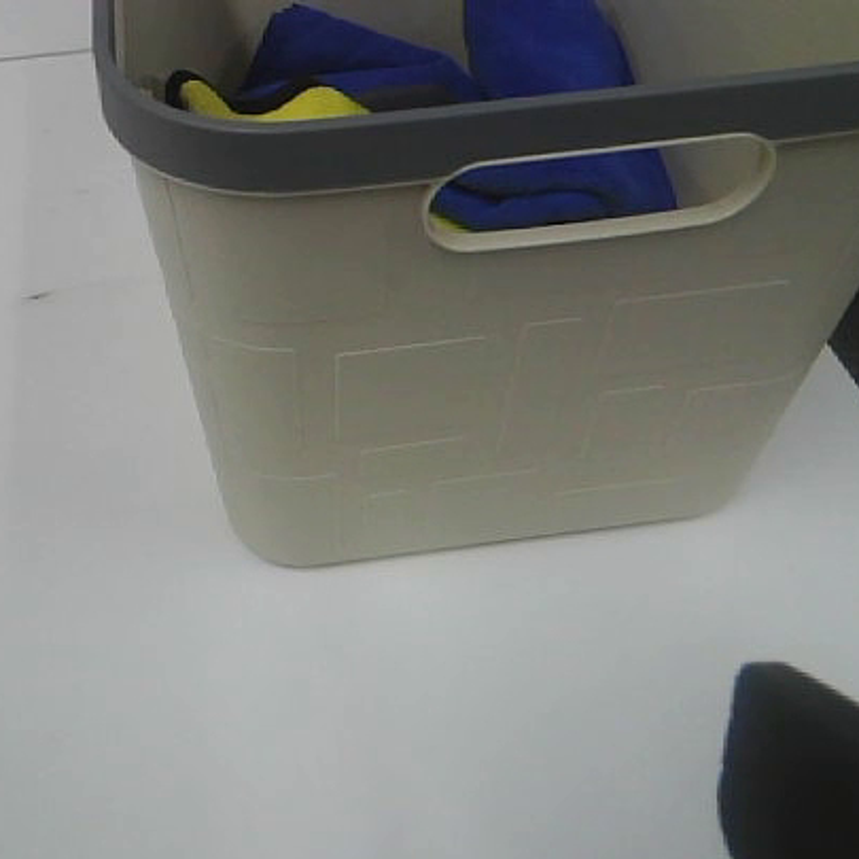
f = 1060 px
For the beige basket @ (522, 404), what's the left/right correction for the gripper? Answer: Right by 7.6 centimetres.
Would the gripper still be short of the beige basket @ (522, 404) after advancing 12 centimetres in the direction it points? Answer: Yes.
